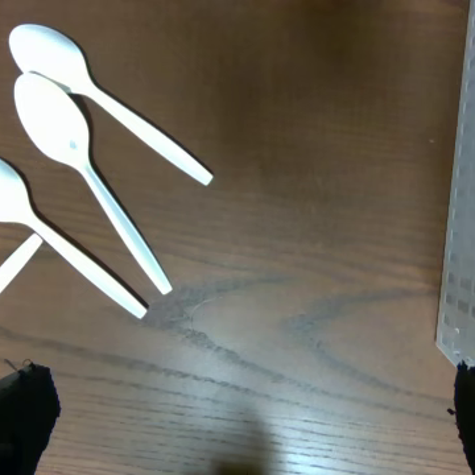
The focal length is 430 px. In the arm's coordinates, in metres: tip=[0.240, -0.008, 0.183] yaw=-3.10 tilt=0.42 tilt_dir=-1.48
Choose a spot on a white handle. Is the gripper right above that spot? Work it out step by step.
White handle: at (78, 259)
Where the gripper would land: (254, 278)
Error right in the image ≈ -0.121 m
Error up in the image ≈ 0.011 m
Image right, in the arm's axes = (cos(yaw), sin(yaw)) = (cos(-3.10), sin(-3.10)) = (-0.999, -0.042)
Image up, in the arm's axes = (-sin(yaw), cos(yaw)) = (0.042, -0.999)
Move = error right · image right + error up · image up = -0.121 · (-0.999, -0.042) + 0.011 · (0.042, -0.999) = (0.121, -0.006) m
Goal = tip + move = (0.240, -0.008) + (0.121, -0.006) = (0.361, -0.014) m
Length of the move = √(0.121² + (-0.006)²) = 0.121 m
Lined up (within 0.02 m)? 0.121 ≥ 0.02, so no
